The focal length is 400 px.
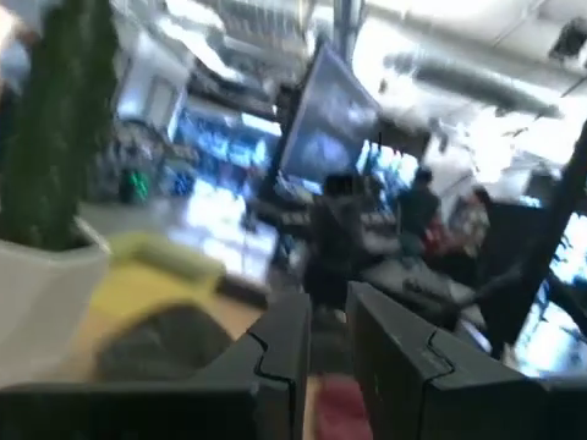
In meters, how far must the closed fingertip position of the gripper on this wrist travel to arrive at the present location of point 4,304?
0.324

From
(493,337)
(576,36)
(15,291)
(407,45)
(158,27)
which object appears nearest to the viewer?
(15,291)

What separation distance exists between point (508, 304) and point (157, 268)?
2.183 ft

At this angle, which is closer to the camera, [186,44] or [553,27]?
[553,27]

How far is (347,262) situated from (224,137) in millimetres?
5306

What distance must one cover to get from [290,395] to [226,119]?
5964 millimetres

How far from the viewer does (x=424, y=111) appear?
16.728ft

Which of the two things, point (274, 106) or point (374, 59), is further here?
point (274, 106)

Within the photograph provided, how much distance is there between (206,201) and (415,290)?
4.980m

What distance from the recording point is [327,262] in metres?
0.737

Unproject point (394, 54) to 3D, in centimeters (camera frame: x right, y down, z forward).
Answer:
(121.4, -200.2, 479.6)

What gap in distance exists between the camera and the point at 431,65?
4727 millimetres

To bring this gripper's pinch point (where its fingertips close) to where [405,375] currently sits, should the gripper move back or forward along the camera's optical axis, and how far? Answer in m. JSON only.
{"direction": "back", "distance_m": 0.043}

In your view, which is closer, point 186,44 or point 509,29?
point 509,29

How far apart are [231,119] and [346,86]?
4.589 m

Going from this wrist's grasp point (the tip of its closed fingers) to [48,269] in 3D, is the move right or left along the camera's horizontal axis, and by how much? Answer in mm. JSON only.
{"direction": "left", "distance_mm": 212}

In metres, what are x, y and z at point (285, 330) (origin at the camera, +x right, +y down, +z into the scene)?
(-0.002, 0.021, 0.075)

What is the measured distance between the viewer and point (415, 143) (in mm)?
5222

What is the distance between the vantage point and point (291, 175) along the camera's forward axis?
129.1 cm

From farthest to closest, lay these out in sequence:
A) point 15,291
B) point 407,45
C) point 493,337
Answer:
1. point 407,45
2. point 493,337
3. point 15,291

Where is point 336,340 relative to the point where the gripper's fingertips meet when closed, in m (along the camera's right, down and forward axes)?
(0.058, 0.167, 0.502)

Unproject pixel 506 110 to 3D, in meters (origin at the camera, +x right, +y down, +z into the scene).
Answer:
(2.616, -1.344, 4.872)

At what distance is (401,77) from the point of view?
4.960 metres

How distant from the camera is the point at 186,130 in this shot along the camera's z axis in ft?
18.824

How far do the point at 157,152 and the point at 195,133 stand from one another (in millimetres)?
603

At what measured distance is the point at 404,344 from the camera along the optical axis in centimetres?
6.9

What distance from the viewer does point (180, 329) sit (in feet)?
1.554
